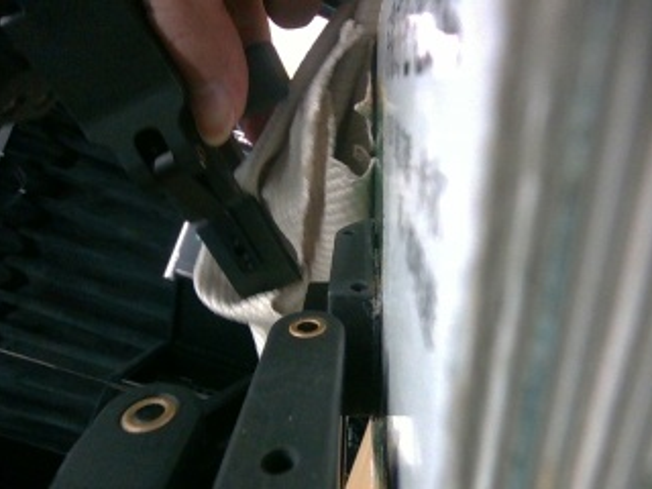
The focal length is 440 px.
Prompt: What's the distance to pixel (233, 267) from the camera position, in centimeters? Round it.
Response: 16

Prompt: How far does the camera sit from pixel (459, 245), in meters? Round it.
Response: 0.05

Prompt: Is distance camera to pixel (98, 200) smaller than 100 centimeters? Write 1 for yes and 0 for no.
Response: 0

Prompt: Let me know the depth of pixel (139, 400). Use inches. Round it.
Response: 3

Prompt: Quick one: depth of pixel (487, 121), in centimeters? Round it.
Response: 4

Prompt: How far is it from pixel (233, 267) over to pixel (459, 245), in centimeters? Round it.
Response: 12

